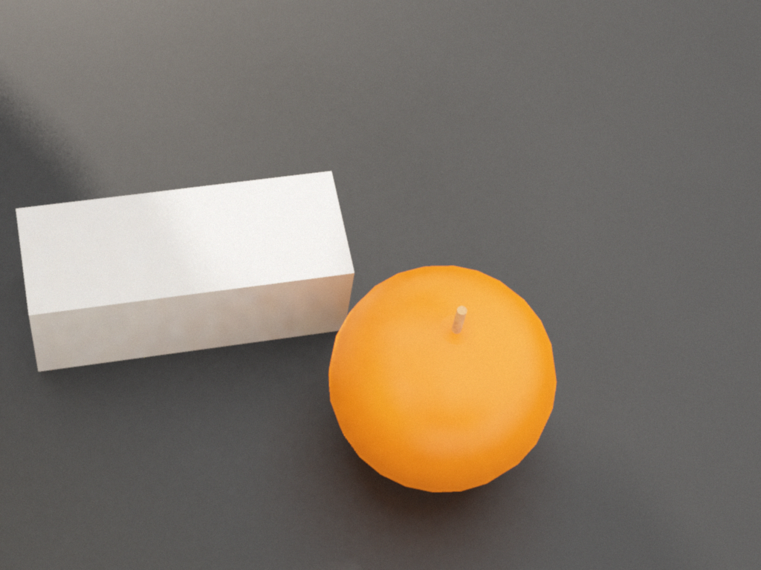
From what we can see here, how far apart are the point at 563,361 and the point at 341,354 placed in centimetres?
8.0

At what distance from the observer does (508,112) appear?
534mm

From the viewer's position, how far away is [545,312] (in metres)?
0.500

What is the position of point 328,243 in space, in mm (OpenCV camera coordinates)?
(-14, -11, 466)

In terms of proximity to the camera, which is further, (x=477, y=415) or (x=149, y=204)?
(x=149, y=204)

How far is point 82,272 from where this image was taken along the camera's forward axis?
45.4cm

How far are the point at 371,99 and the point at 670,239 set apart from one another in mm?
101

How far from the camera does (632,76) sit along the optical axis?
0.546 m

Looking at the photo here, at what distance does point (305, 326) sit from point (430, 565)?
0.076 meters

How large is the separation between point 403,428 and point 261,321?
0.066 meters

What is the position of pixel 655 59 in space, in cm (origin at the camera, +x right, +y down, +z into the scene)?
(8.8, -7.2, 55.0)

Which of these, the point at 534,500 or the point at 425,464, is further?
the point at 534,500

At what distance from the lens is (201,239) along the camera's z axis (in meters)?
0.463

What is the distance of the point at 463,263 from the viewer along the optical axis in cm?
50.6

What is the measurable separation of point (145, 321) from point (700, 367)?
160mm

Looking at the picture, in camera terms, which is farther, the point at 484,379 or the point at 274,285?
the point at 274,285

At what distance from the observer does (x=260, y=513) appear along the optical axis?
1.512 feet

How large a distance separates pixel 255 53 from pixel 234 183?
0.253ft

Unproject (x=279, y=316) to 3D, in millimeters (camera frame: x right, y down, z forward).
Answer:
(-28, 9, 475)

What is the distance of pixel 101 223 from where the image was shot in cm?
46.2

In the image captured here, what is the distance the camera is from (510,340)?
43.4 centimetres
